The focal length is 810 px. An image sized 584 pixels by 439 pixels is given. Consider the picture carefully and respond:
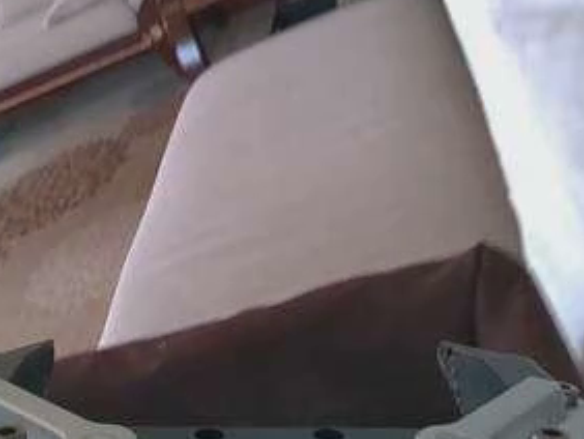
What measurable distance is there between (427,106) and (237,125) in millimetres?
314

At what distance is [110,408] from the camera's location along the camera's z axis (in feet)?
1.364

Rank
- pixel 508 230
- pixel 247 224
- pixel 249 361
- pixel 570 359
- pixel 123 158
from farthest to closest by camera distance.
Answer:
pixel 123 158 → pixel 247 224 → pixel 508 230 → pixel 249 361 → pixel 570 359

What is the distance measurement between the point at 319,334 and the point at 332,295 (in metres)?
0.019

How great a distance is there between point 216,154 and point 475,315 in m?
0.843

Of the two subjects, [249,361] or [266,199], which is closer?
[249,361]

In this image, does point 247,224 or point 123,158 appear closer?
point 247,224

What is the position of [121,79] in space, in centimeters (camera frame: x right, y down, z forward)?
(-71.9, -58.8, 334.7)

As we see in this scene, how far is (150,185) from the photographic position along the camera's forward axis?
2326 mm

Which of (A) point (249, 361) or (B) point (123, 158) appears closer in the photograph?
(A) point (249, 361)

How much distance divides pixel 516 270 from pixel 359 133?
26.97 inches

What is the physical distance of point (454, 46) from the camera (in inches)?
46.29

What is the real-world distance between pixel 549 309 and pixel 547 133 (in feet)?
0.571

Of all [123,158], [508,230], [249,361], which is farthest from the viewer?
[123,158]

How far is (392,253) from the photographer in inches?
31.23

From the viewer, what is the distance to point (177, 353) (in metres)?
0.396

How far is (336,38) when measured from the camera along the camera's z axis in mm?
1342

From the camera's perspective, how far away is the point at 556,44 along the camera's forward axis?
54.8 cm

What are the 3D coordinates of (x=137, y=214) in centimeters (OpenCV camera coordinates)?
(-42.2, -1.5, 219.5)

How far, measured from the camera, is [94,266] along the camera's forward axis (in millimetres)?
2051

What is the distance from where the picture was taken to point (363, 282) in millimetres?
373

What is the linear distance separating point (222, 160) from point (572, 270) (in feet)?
2.523

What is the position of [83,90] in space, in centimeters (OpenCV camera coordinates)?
(-90.8, -56.4, 345.8)
